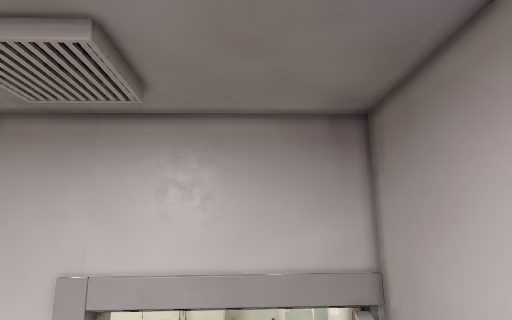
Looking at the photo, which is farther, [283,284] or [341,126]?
[341,126]

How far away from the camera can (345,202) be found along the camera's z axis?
87.3 cm

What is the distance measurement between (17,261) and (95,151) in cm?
33.3

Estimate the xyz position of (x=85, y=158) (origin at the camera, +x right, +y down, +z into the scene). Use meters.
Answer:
(-0.465, -0.004, 0.871)

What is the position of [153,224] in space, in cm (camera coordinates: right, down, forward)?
(-27.1, 17.0, 84.3)

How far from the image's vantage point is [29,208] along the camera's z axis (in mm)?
839

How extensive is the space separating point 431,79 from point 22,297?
41.78 inches

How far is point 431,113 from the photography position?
0.61m

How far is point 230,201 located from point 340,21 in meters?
0.53

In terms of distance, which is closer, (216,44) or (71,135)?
(216,44)

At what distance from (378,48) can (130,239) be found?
0.73 metres

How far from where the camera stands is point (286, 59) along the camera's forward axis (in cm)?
61.7

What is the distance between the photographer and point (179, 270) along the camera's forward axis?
2.697 feet

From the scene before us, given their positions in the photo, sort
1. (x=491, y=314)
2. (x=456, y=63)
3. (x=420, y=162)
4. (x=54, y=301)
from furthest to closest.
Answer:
(x=54, y=301) → (x=420, y=162) → (x=456, y=63) → (x=491, y=314)

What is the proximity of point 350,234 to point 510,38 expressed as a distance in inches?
22.33

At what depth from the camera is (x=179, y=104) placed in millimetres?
841

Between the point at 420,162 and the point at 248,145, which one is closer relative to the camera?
the point at 420,162

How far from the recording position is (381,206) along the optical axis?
836mm

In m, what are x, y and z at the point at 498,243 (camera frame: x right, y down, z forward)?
(0.343, 0.118, 0.451)

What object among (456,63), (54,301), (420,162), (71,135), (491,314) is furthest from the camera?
(71,135)

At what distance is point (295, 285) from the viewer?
0.81 meters

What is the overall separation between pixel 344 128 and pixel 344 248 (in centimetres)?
33.3

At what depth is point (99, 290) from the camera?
79.4cm
